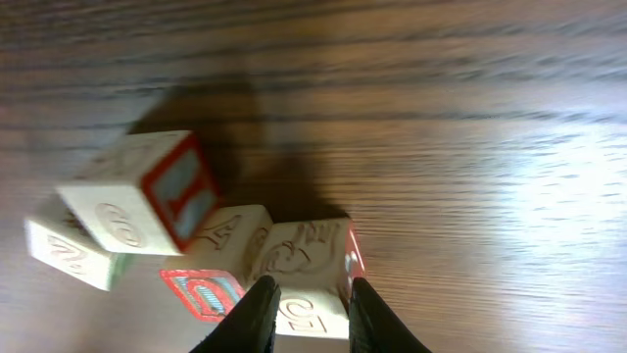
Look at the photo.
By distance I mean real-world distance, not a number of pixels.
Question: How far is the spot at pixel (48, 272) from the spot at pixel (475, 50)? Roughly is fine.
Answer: 0.25m or so.

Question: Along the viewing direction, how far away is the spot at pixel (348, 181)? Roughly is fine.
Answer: Looks like 0.10m.

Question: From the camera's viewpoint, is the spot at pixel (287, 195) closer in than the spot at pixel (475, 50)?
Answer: Nope

